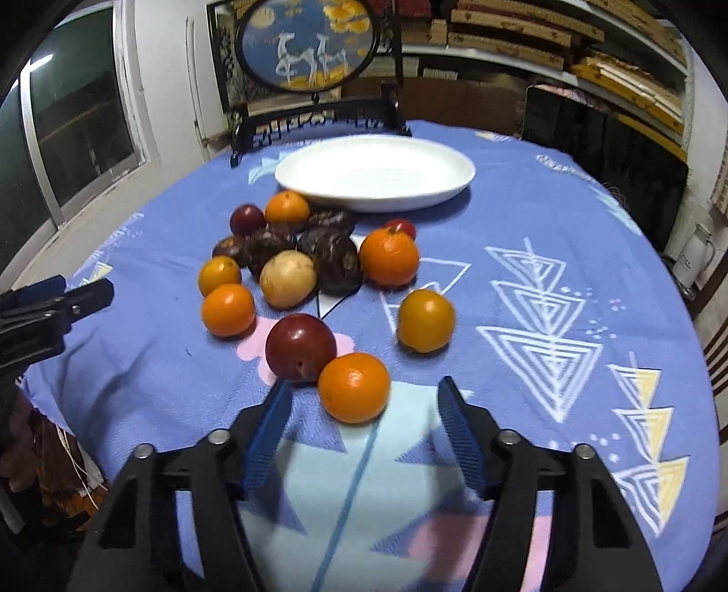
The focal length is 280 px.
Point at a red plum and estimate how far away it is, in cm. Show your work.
Position in the image: (300, 348)
Edges: (276, 377), (321, 320)
Size in pixels = sqrt((321 - 276)**2 + (377 - 320)**2) = 73 px
Real size ~ 4.0 cm
Distance from the camera = focal length * real size / size in pixels = 280 * 4.0 / 73 = 15.3 cm
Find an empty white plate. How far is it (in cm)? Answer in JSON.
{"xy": [377, 175], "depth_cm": 35.2}
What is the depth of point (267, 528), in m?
0.094
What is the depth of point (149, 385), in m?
0.152
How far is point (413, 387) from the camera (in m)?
0.153
